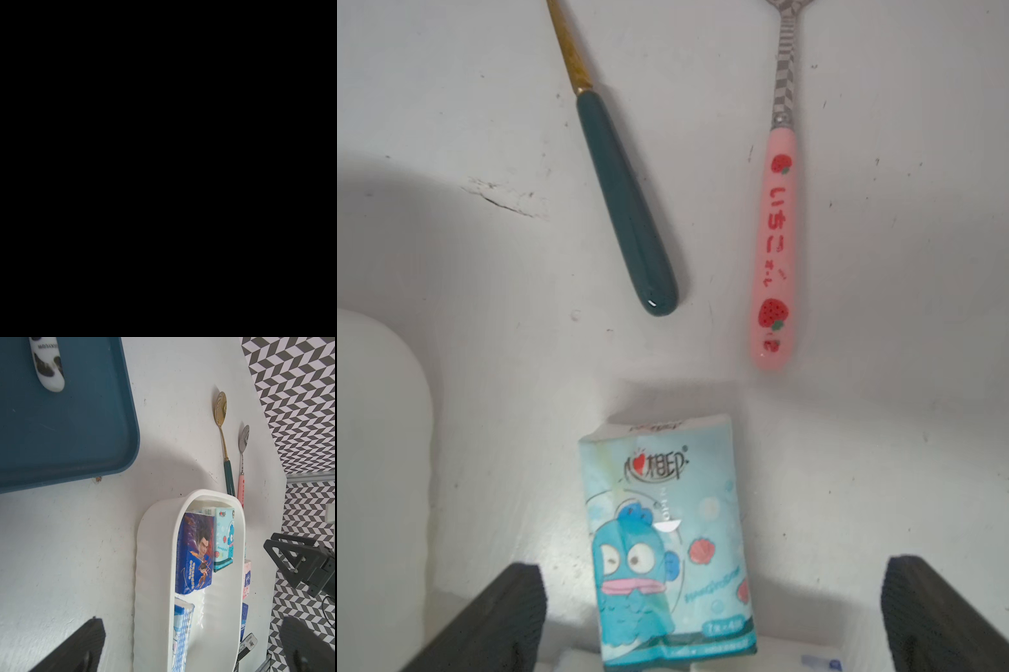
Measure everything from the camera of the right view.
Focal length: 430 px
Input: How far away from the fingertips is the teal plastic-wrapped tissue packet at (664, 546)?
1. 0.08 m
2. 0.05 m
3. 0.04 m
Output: 2. 0.05 m
